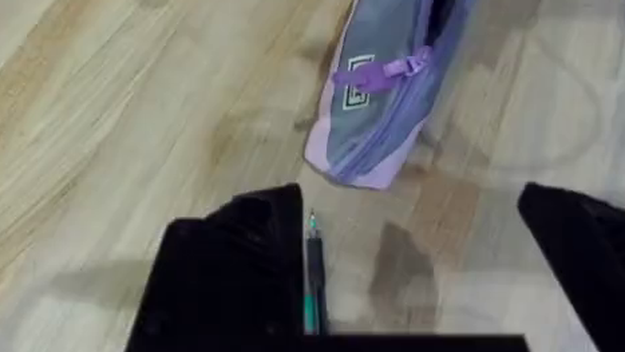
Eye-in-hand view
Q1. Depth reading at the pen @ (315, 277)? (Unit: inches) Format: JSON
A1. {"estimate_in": 13.4}

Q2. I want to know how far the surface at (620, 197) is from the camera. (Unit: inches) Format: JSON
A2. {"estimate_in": 16.3}

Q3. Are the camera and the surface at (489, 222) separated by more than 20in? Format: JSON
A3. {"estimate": false}

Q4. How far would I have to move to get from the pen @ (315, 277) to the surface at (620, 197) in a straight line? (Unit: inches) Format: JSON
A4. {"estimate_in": 10.6}

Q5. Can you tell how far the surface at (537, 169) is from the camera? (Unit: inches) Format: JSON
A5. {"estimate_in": 16.0}

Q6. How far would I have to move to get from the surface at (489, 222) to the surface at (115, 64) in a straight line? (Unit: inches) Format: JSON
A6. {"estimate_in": 12.2}

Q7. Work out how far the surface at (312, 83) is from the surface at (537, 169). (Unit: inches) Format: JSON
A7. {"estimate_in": 7.8}

